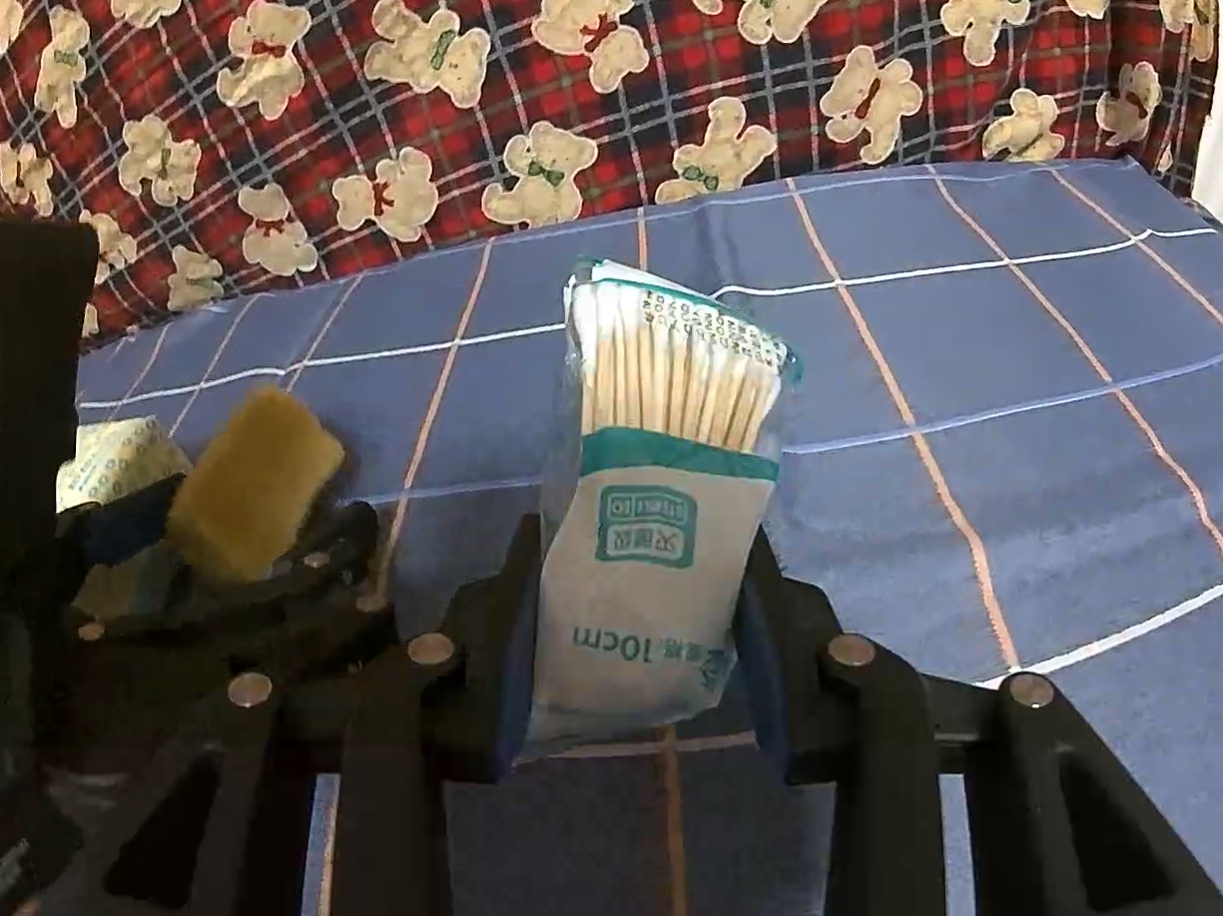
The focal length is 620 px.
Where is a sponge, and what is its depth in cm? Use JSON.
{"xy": [237, 513], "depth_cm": 16.1}
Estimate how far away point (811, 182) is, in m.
0.334
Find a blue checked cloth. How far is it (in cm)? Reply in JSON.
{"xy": [1074, 450], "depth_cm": 16.4}
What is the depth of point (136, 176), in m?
0.295
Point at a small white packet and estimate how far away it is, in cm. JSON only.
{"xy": [658, 486], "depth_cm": 10.3}
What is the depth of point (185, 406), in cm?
28.9
